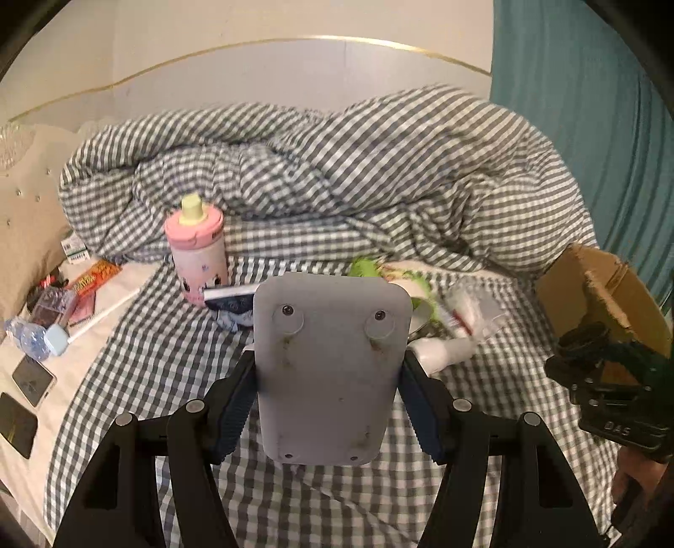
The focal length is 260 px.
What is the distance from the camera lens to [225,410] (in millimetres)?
73

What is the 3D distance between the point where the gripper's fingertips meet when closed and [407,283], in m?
0.200

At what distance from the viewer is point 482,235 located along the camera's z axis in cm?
40.1

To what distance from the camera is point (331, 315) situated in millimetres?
97

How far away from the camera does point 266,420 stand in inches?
4.24

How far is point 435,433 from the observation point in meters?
0.066

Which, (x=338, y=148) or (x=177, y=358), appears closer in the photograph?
(x=177, y=358)

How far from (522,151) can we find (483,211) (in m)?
0.202

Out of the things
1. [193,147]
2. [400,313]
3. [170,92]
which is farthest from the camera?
[170,92]

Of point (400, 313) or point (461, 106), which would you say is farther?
point (461, 106)

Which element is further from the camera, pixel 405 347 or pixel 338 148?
pixel 338 148

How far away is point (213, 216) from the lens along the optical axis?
318 millimetres

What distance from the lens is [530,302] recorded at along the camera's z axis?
0.371 meters

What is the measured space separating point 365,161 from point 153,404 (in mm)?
425

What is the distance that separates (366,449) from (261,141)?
0.511 m

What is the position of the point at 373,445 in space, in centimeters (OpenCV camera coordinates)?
(2.3, 7.8, 11.1)

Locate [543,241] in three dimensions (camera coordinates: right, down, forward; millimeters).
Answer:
(422, -92, 369)

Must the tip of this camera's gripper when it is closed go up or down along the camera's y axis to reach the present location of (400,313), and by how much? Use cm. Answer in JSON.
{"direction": "up", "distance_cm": 2.5}

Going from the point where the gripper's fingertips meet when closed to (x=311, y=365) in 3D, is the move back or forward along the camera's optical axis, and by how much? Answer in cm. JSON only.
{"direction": "back", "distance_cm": 2.9}

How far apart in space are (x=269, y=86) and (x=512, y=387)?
1349mm

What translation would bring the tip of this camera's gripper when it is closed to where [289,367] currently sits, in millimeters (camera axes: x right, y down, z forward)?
(-15, -3, -29)

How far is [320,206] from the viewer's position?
1.281 feet

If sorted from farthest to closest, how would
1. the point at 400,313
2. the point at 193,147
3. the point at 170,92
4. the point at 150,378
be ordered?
1. the point at 170,92
2. the point at 193,147
3. the point at 150,378
4. the point at 400,313

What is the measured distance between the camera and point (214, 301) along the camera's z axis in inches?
11.72

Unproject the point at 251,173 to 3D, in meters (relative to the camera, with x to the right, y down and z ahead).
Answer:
(-0.117, -0.179, 0.364)

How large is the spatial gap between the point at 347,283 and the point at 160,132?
46.2 centimetres

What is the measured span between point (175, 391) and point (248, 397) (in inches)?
8.89
